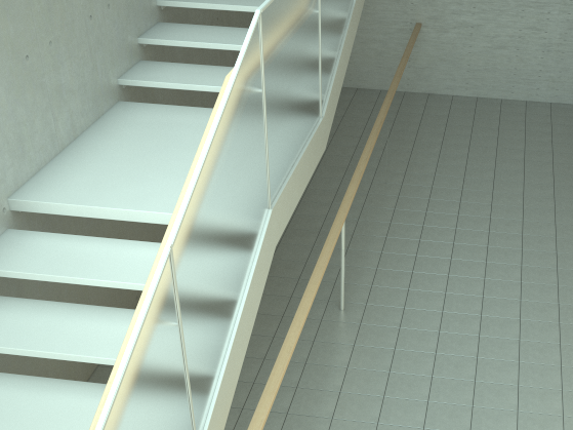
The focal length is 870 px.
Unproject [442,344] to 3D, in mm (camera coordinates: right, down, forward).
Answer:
(1218, 981, 6807)

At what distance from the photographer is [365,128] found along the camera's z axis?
36.8ft

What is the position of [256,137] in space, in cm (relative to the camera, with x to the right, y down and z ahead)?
(-14, -37, 475)

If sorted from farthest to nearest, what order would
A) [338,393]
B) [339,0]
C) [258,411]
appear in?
[339,0], [338,393], [258,411]

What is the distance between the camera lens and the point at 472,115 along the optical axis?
459 inches

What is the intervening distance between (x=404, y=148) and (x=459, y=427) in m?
5.27

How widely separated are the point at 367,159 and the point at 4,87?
3.39 metres

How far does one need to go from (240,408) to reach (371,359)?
1147 mm

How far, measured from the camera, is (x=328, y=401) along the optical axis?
6.15m

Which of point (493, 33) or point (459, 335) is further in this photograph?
point (493, 33)

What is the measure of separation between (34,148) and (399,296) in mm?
3201

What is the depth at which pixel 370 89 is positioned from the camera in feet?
41.3

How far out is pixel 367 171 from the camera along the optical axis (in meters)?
10.0

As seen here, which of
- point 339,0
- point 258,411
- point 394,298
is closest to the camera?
point 258,411

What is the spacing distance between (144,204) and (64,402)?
140 centimetres

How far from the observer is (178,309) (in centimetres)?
363

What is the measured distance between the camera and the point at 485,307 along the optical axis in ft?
24.0

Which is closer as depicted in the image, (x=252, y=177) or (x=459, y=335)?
(x=252, y=177)

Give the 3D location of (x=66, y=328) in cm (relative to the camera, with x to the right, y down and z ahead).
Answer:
(-115, 60, 470)

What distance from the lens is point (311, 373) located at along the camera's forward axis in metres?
6.49

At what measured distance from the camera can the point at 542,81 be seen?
39.4 ft

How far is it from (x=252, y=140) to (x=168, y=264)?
1317 millimetres

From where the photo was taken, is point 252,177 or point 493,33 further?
point 493,33
